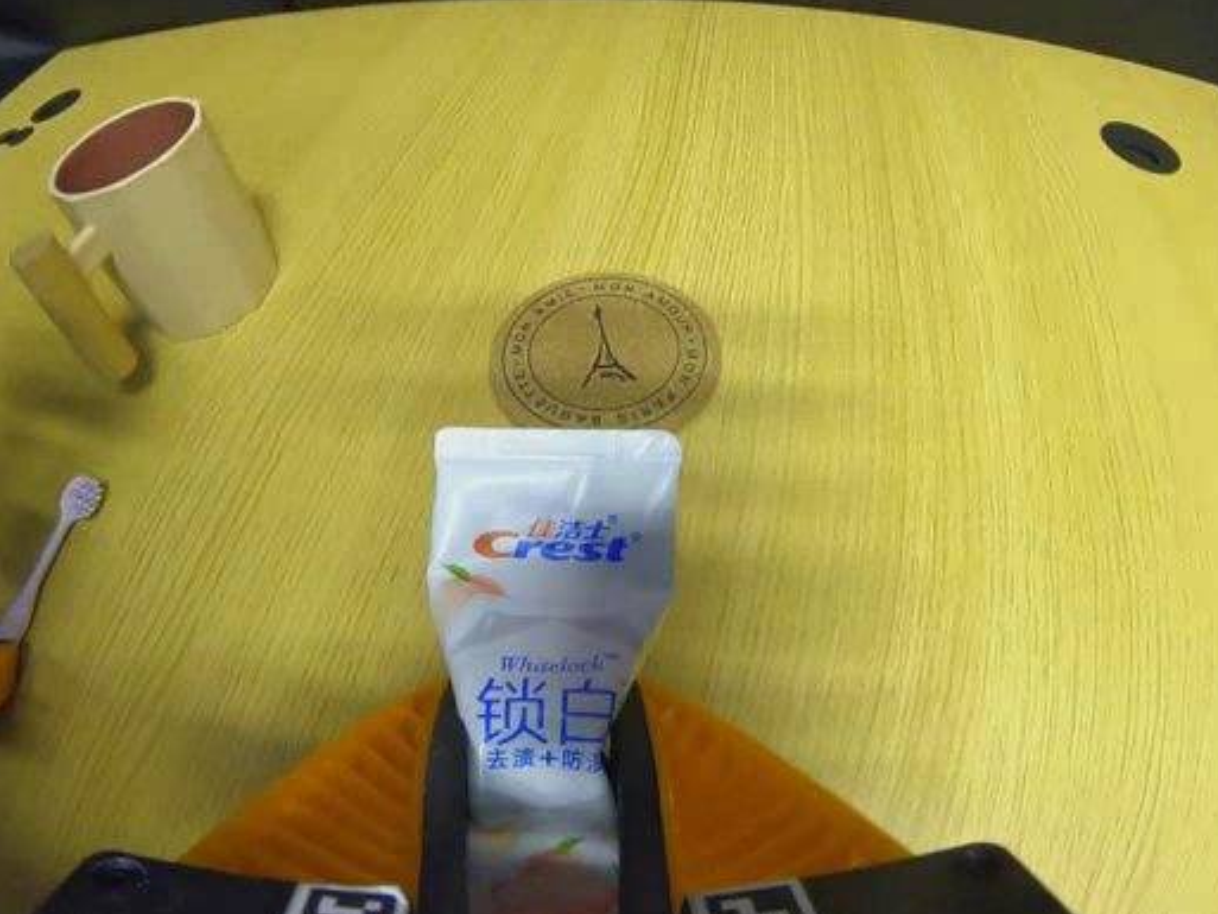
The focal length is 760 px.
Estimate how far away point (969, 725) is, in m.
0.192
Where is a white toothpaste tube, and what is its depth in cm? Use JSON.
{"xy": [556, 499], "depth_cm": 14.1}
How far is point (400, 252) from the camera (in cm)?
37.2
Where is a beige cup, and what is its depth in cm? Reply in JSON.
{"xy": [155, 202], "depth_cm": 28.6}
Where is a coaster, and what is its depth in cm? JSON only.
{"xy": [609, 345], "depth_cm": 31.6}
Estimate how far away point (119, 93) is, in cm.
57.0
